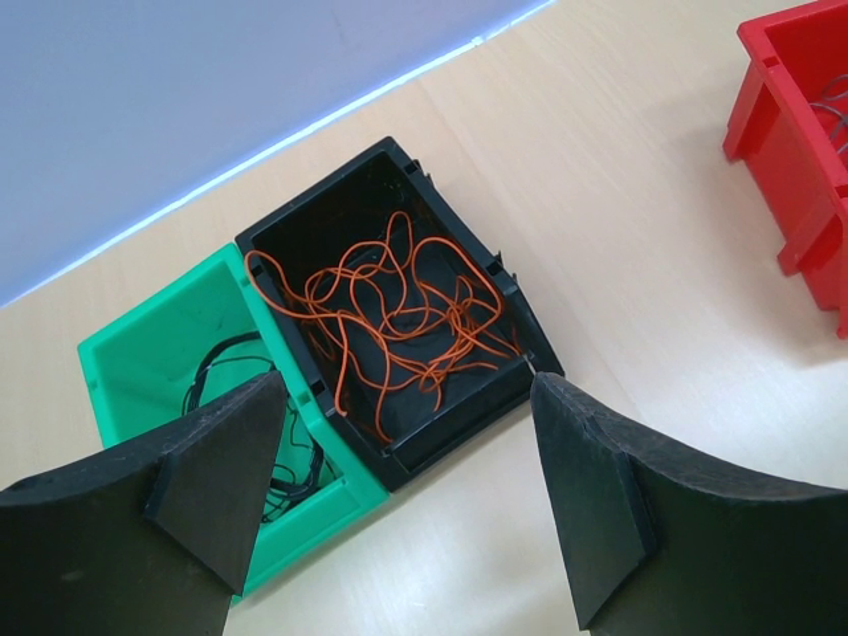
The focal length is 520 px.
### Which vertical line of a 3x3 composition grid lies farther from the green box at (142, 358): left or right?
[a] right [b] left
[a]

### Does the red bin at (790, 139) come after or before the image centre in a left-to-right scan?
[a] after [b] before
[a]

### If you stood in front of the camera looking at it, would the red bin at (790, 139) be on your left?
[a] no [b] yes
[b]

